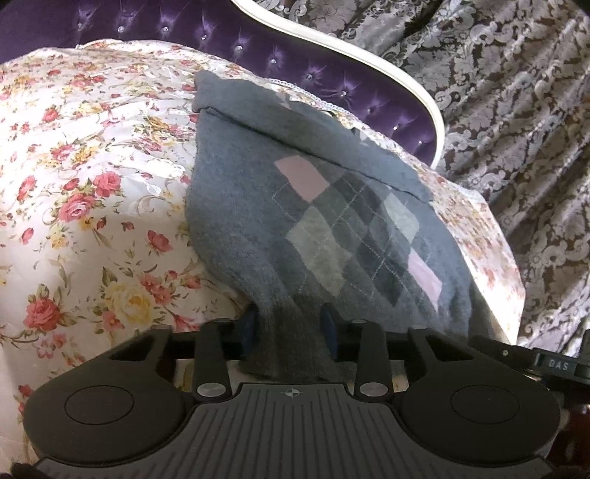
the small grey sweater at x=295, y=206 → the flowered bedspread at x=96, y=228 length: 154 millimetres
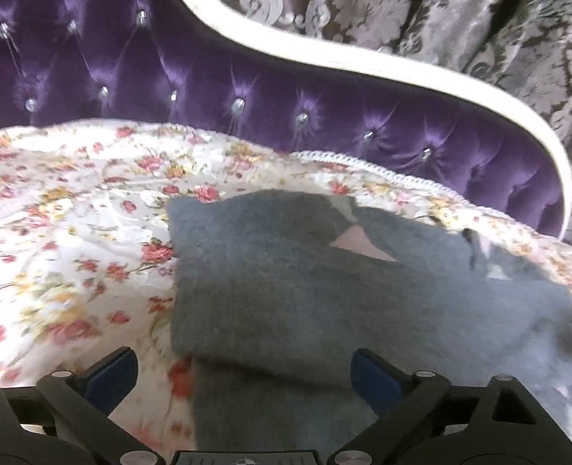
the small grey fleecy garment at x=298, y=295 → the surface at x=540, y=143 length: 576 millimetres
